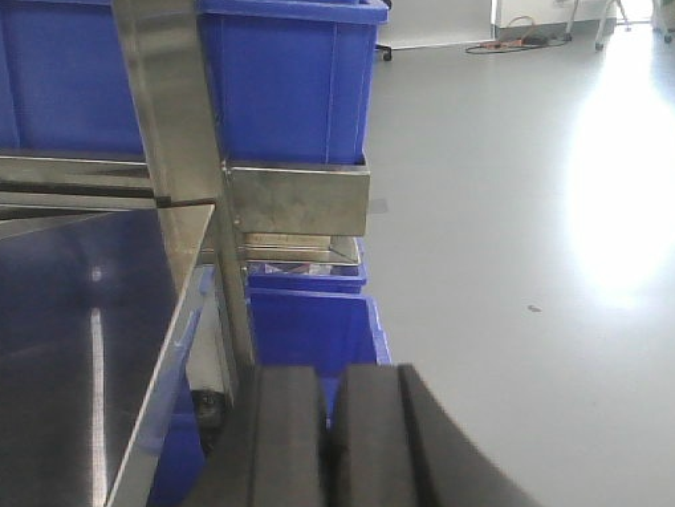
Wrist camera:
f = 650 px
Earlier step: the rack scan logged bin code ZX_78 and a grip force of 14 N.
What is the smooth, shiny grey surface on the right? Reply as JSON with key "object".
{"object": "floor"}
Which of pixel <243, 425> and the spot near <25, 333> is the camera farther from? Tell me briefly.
The spot near <25, 333>.
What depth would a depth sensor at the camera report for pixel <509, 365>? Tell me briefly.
Close to 156.4 centimetres.
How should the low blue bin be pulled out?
Grip it by its rim and slide it out slowly, keeping it level and clear of the metal frame.
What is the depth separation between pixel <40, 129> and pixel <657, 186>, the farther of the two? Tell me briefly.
by 176.6 centimetres
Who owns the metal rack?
The photo can't show who owns the metal rack, so I can't tell.
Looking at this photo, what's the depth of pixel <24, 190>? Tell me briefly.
60.9 centimetres, roughly.
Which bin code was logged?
The logged bin code was ZX_78.
